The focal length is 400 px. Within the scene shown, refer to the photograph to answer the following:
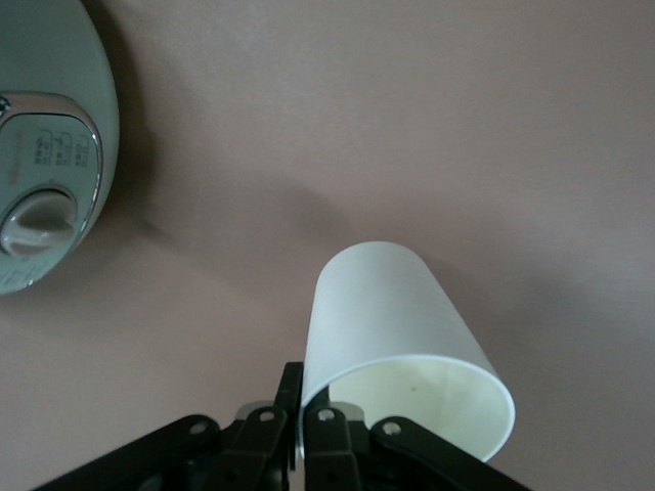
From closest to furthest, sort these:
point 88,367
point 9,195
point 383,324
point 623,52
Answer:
1. point 383,324
2. point 9,195
3. point 623,52
4. point 88,367

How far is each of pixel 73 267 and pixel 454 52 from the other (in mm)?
315

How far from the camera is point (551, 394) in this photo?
286 mm

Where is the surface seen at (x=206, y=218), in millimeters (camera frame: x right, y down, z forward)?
(-90, -23, 286)

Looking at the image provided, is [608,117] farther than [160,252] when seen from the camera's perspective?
No

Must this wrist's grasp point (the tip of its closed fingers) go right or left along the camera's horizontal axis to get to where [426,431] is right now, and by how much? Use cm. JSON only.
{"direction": "right", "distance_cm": 3.7}

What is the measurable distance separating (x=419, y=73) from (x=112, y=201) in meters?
0.234

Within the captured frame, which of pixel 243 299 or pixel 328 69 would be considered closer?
pixel 328 69

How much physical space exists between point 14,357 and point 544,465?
43.4 centimetres

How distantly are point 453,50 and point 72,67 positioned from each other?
0.727ft

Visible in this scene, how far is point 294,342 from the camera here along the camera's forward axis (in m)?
0.299

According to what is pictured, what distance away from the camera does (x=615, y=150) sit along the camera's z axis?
0.816 ft

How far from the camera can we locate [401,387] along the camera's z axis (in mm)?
189

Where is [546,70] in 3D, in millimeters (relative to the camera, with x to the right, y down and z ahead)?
(133, -111, 243)

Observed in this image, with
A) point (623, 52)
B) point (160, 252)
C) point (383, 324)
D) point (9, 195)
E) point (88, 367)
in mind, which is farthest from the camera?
point (88, 367)

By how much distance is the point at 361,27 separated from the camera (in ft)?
0.818

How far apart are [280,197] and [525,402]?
232 mm

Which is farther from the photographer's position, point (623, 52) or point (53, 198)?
point (623, 52)

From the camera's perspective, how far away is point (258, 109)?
0.874 feet

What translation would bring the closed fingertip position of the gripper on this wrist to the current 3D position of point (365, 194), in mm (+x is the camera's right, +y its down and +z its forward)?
(34, -100, 107)

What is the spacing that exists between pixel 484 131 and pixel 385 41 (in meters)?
0.085

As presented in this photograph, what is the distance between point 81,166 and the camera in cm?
21.8

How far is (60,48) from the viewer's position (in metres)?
0.209

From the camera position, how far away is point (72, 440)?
0.340m

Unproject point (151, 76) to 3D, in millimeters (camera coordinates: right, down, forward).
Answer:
(-122, -119, 269)

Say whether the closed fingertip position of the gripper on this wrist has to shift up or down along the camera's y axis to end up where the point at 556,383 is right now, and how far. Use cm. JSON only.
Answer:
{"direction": "down", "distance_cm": 3.4}

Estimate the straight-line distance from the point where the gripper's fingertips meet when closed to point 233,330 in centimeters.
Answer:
15.2
